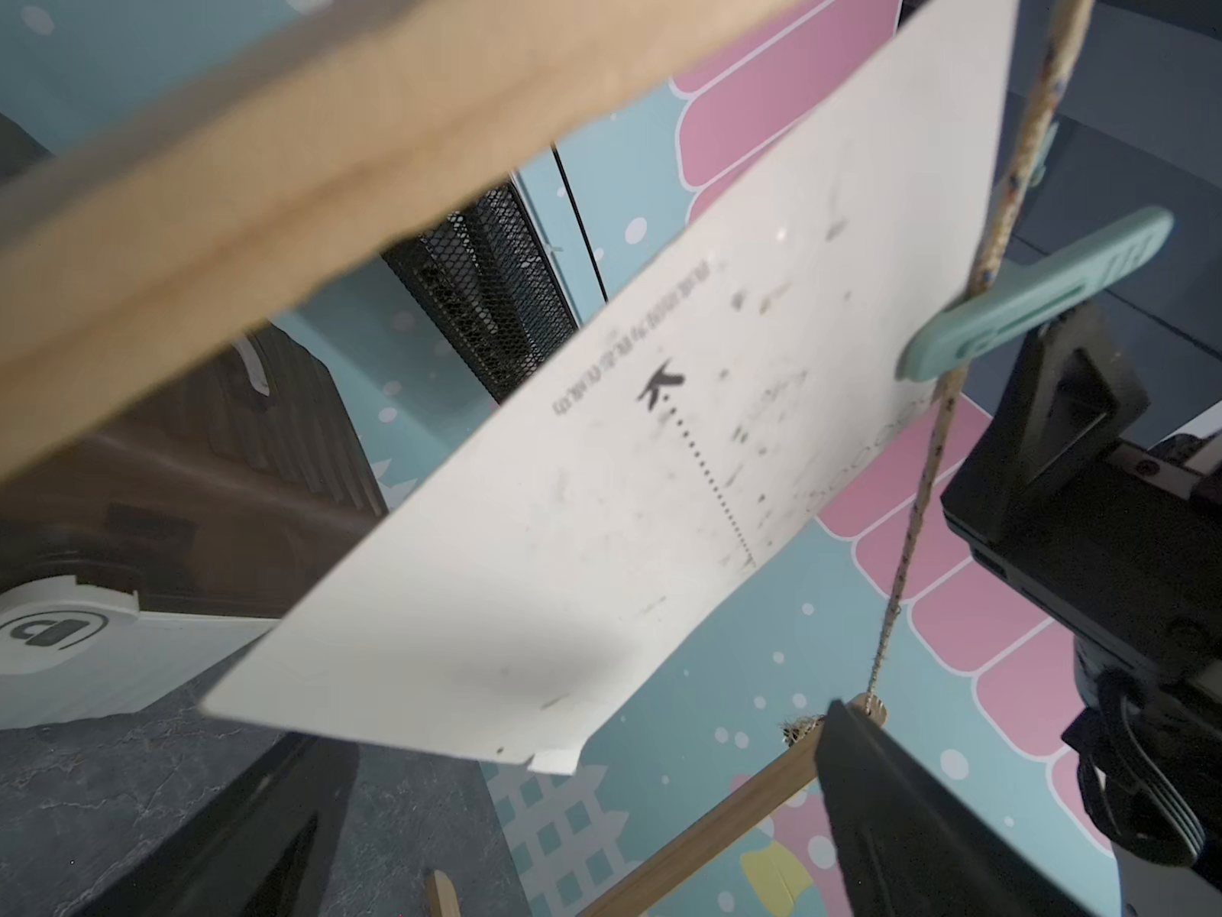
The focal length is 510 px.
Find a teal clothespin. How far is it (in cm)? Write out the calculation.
Position in the image: (1039, 291)
Edge pixels: (1019, 267), (1047, 319)
Span in pixels = sqrt((1047 - 1019)^2 + (319 - 267)^2) = 59 px
Physical span: about 1.2 cm
Depth = focal length * physical span / span in pixels = 510 * 1.2 / 59 = 10.4 cm
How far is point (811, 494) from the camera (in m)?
0.126
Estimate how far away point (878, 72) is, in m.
0.066
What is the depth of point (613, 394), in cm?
7.2
